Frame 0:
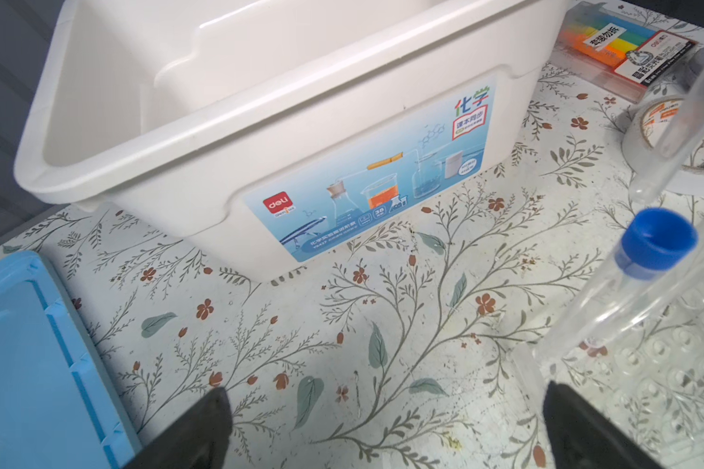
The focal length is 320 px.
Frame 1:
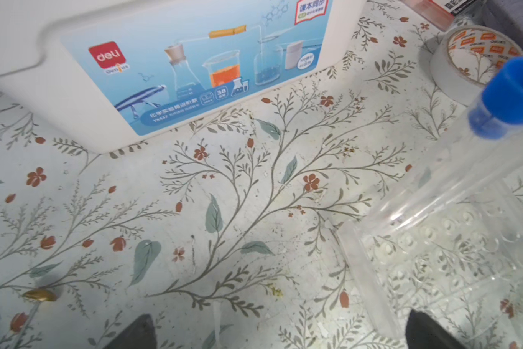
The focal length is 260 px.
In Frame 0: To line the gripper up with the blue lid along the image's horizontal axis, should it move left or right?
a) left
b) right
b) right
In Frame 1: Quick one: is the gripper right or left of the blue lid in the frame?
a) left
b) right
a) left
